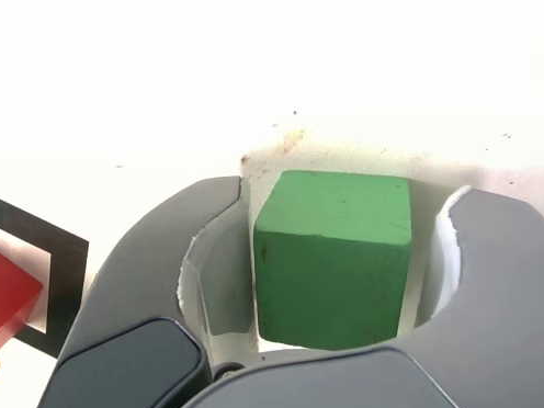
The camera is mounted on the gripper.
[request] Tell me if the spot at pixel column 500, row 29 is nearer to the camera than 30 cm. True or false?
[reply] True.
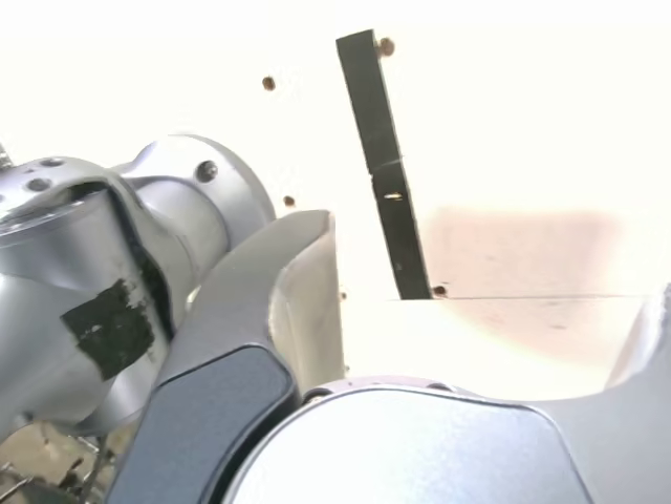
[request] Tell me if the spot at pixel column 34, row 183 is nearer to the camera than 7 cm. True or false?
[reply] False.
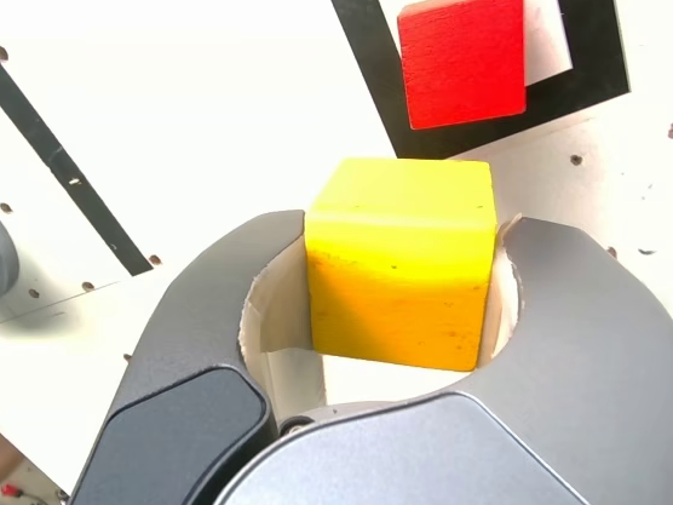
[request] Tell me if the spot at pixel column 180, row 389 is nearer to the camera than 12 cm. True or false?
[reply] True.
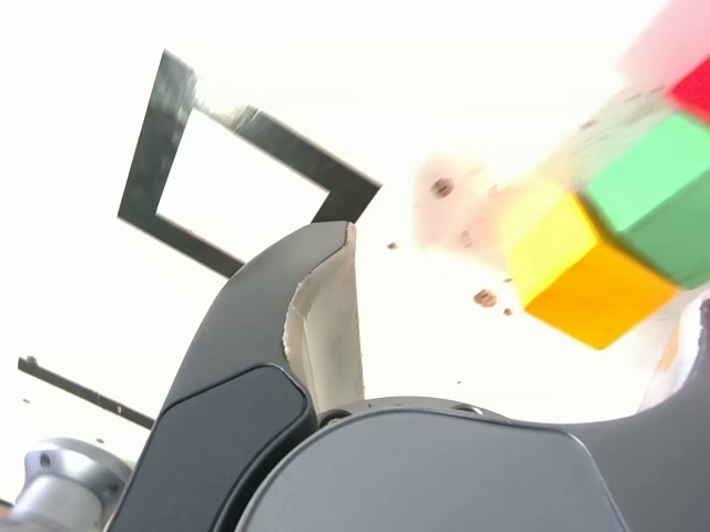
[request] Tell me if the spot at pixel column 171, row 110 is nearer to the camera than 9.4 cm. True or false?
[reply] False.
